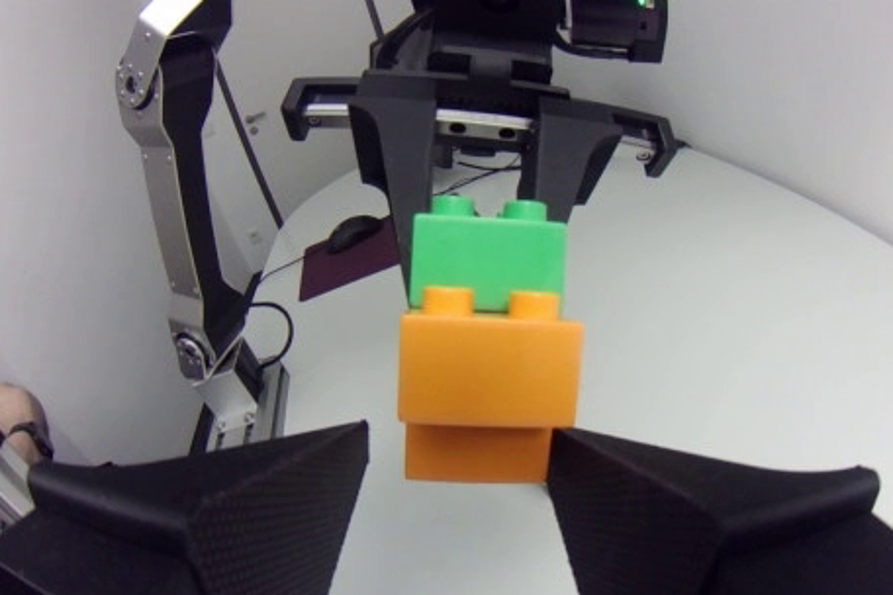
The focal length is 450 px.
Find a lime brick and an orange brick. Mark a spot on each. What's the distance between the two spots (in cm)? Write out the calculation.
Lime brick: at (484, 253), depth ≈ 9.5 cm
Orange brick: at (467, 455), depth ≈ 10.8 cm
Gap across the image ≈ 4.8 cm
Depth gap = 10.8 - 9.5 = 1.3 cm
Distance = sqrt(gap across the image^2 + depth gap^2) = sqrt(4.8^2 + 1.3^2) = 5.0 cm
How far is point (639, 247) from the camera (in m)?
0.585
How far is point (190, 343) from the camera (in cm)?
37.6
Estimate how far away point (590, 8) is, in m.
0.172
